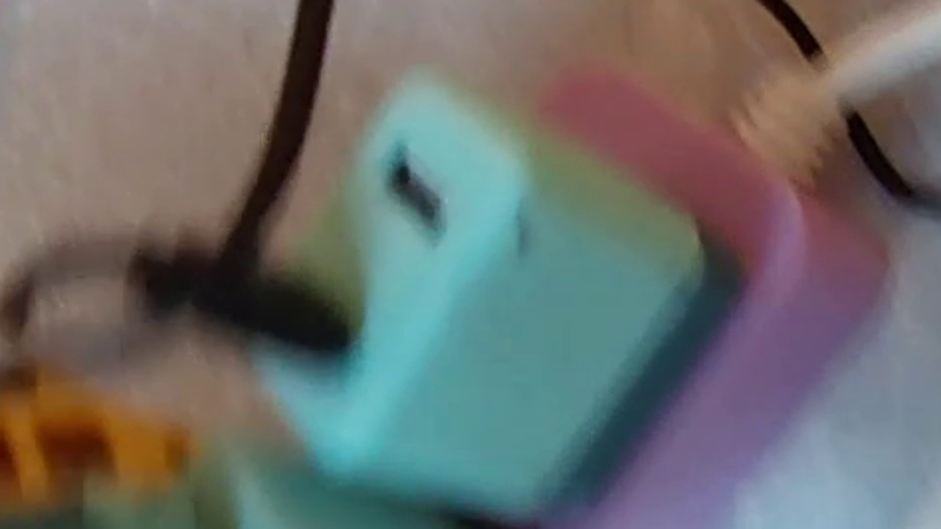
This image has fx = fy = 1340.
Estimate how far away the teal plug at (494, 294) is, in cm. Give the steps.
Actual size ≈ 4.2 cm
Endpoints: (377, 485), (582, 153)
Apparent size = √((582 - 377)² + (485 - 153)²) = 390 px
Depth = focal length × actual size / apparent size = 1340 × 4.2 / 390 = 14.4 cm
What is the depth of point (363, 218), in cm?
14.2
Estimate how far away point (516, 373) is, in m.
0.14
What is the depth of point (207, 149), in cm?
27.5
